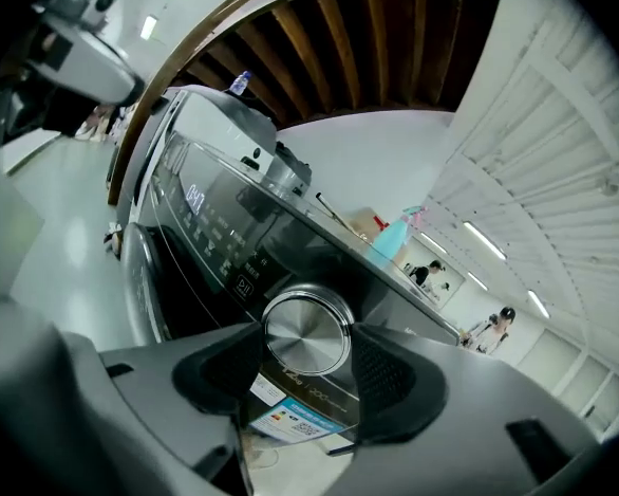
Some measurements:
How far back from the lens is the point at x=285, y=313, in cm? about 10.4 centimeters
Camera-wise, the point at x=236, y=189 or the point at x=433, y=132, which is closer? the point at x=236, y=189
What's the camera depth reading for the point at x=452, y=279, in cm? about 462.5 centimeters
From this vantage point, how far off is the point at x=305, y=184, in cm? about 135.2 centimeters
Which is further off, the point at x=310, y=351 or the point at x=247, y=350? the point at x=310, y=351
